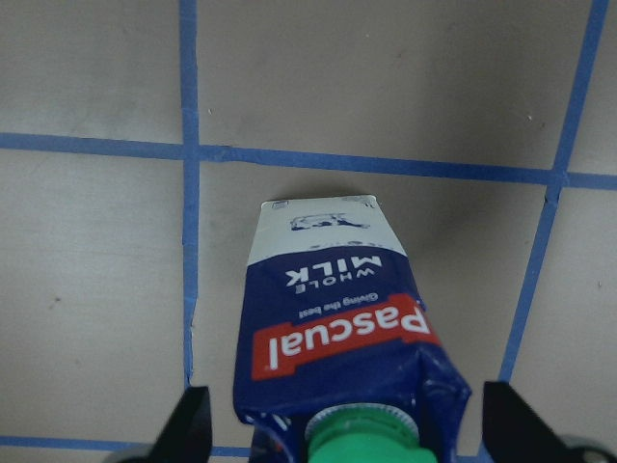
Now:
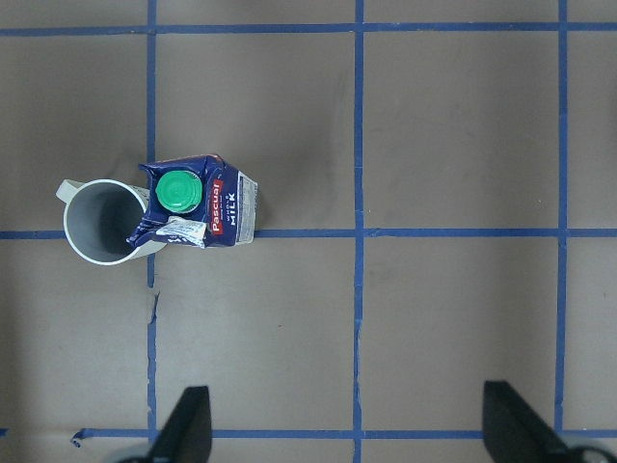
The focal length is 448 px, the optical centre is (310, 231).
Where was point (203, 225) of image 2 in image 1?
out of view
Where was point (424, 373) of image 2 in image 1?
hidden
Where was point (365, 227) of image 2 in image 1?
[202, 142]
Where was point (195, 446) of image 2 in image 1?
on the gripper
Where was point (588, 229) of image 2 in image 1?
[603, 175]
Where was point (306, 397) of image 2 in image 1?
[111, 401]
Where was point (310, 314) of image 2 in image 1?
[109, 286]
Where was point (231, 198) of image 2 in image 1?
out of view
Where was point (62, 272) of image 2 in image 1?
out of view
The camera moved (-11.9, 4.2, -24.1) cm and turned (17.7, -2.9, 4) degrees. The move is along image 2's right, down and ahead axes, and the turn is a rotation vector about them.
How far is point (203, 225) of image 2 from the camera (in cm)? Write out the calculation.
Match in image 1: out of view, so can't triangulate
Depth ≈ 32.8 cm
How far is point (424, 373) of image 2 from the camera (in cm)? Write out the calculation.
Match in image 1: hidden, so can't triangulate
Depth ≈ 53.2 cm
